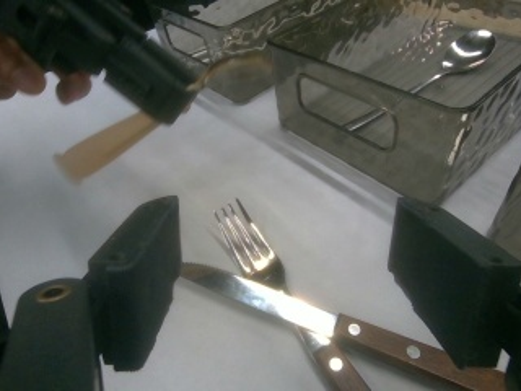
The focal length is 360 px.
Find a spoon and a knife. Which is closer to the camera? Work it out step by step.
Spoon: pixel (471, 49), depth ≈ 31.6 cm
Knife: pixel (417, 357), depth ≈ 16.0 cm
Compare the depths: 16.0 < 31.6
Closer to the camera: knife
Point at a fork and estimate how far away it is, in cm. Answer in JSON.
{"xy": [253, 254], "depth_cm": 22.5}
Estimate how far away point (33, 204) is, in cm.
29.3
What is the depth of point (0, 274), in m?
0.246
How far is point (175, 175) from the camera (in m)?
0.291
